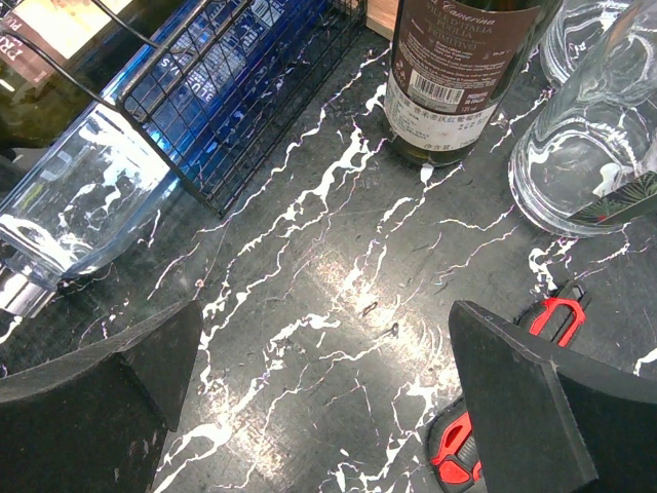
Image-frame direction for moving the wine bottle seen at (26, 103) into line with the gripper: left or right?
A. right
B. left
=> A. right
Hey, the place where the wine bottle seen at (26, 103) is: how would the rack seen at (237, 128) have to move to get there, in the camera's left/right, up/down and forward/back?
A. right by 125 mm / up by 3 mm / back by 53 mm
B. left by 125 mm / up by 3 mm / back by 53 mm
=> B. left by 125 mm / up by 3 mm / back by 53 mm
